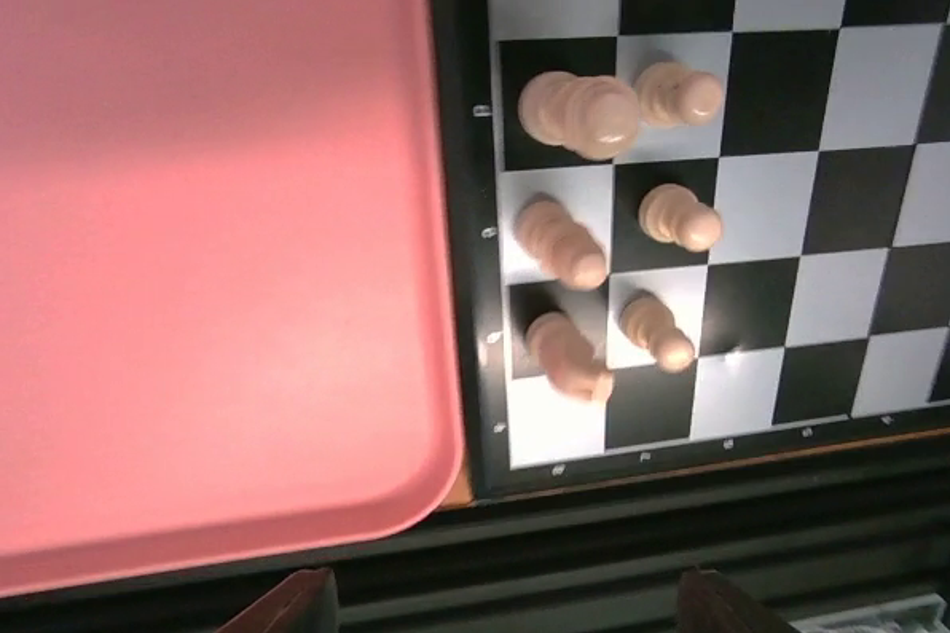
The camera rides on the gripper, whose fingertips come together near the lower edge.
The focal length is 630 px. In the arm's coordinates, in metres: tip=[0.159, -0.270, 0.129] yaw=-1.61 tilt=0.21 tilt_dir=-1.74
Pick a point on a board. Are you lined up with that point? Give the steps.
Board: pixel (848, 313)
Spot straight below the gripper: (435, 343)
Error right in the image ≈ 0.137 m
Error up in the image ≈ 0.002 m
Image right, in the arm's axes = (cos(yaw), sin(yaw)) = (cos(-1.61), sin(-1.61)) = (-0.039, -0.999)
Image up, in the arm's axes = (-sin(yaw), cos(yaw)) = (0.999, -0.039)
Move = error right · image right + error up · image up = 0.137 · (-0.039, -0.999) + 0.002 · (0.999, -0.039) = (-0.003, -0.137) m
Target = tip + move = (0.159, -0.270) + (-0.003, -0.137) = (0.156, -0.407) m
Length of the move = √((-0.003)² + (-0.137)²) = 0.137 m
Lined up (within 0.02 m)? 0.137 ≥ 0.02, so no
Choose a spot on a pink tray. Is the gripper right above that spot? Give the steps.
Pink tray: pixel (228, 377)
Spot straight below the gripper: (435, 343)
Error right in the image ≈ -0.064 m
Error up in the image ≈ -0.010 m
Image right, in the arm's axes = (cos(yaw), sin(yaw)) = (cos(-1.61), sin(-1.61)) = (-0.039, -0.999)
Image up, in the arm's axes = (-sin(yaw), cos(yaw)) = (0.999, -0.039)
Move = error right · image right + error up · image up = -0.064 · (-0.039, -0.999) + (-0.010) · (0.999, -0.039) = (-0.007, 0.064) m
Target = tip + move = (0.159, -0.270) + (-0.007, 0.064) = (0.152, -0.206) m
Length of the move = √((-0.007)² + 0.064²) = 0.064 m
Lined up (within 0.02 m)? 0.064 ≥ 0.02, so no
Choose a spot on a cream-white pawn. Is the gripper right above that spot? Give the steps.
Cream-white pawn: pixel (671, 214)
Spot straight below the gripper: (435, 343)
Error right in the image ≈ 0.061 m
Error up in the image ≈ 0.040 m
Image right, in the arm's axes = (cos(yaw), sin(yaw)) = (cos(-1.61), sin(-1.61)) = (-0.039, -0.999)
Image up, in the arm's axes = (-sin(yaw), cos(yaw)) = (0.999, -0.039)
Move = error right · image right + error up · image up = 0.061 · (-0.039, -0.999) + 0.040 · (0.999, -0.039) = (0.038, -0.062) m
Target = tip + move = (0.159, -0.270) + (0.038, -0.062) = (0.197, -0.332) m
Length of the move = √(0.038² + (-0.062)²) = 0.073 m
Lined up (within 0.02 m)? 0.073 ≥ 0.02, so no
